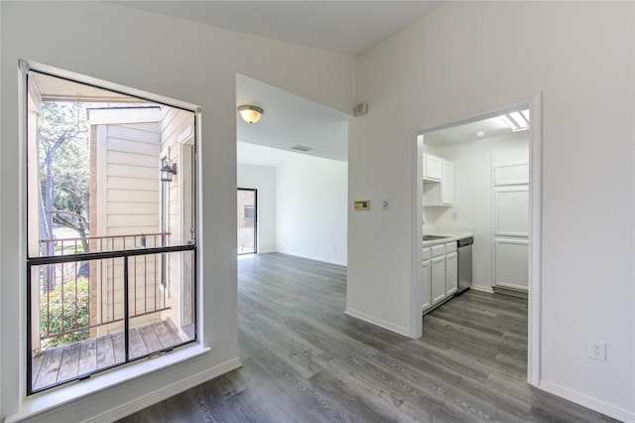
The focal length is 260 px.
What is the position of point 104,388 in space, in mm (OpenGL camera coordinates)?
(-1315, -1095, -1595)

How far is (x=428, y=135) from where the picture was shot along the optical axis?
4.16 meters

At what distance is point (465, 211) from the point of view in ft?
14.9

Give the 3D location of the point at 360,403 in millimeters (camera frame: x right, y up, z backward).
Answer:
(295, -1312, -1763)

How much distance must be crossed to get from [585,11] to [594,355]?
7.49 ft

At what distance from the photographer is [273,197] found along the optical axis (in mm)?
8586

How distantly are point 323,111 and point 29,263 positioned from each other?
2763 millimetres

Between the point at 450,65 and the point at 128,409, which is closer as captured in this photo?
the point at 128,409

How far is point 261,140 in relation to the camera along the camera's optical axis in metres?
4.24

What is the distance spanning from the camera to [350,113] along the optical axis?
317cm

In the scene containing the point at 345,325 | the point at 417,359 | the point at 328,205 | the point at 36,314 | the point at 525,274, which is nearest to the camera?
the point at 36,314

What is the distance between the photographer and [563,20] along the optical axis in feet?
5.92

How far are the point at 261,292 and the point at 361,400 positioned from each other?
2679 mm

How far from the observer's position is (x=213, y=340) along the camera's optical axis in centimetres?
208

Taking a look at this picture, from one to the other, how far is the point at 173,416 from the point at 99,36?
2.45 metres

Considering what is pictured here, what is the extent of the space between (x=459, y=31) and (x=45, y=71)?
311 centimetres

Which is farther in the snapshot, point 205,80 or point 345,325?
point 345,325

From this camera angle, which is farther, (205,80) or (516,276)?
(516,276)

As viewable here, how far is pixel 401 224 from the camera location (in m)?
2.76

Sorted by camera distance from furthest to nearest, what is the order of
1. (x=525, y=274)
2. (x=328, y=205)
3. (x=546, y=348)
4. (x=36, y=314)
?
(x=328, y=205), (x=525, y=274), (x=546, y=348), (x=36, y=314)

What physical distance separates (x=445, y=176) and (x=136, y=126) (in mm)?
4336

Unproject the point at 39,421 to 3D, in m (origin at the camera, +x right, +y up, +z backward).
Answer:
(-1.53, -1.16, -1.42)

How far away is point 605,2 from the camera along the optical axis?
1.65m
